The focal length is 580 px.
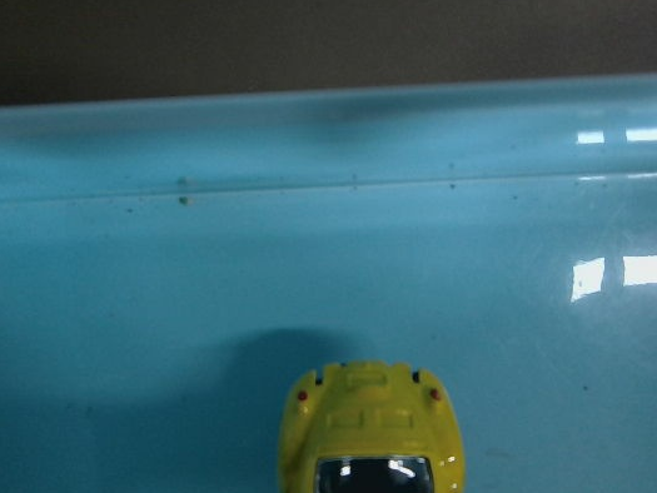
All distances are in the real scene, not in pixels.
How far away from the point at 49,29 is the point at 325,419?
0.144 metres

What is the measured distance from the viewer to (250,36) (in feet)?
0.583

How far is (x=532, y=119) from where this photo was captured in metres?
0.116

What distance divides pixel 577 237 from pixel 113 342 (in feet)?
0.489

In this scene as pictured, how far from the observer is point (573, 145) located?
0.490 ft

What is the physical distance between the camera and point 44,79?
179 mm

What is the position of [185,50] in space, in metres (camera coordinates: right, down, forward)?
(-0.044, -0.061, 0.178)

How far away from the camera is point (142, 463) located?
7.33 inches

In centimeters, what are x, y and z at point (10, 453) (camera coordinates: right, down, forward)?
(-10.3, 6.7, 18.6)

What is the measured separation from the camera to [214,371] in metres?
0.184

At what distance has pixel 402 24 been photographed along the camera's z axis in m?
0.177

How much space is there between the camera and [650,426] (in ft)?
0.604

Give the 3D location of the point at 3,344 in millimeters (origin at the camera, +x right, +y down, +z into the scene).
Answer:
(-104, 31, 183)

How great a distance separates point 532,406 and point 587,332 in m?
0.029

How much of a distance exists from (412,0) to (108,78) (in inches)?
3.80

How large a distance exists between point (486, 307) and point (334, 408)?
0.227 ft

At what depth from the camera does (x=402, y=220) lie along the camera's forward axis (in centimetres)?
18.0

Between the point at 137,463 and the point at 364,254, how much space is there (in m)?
0.100
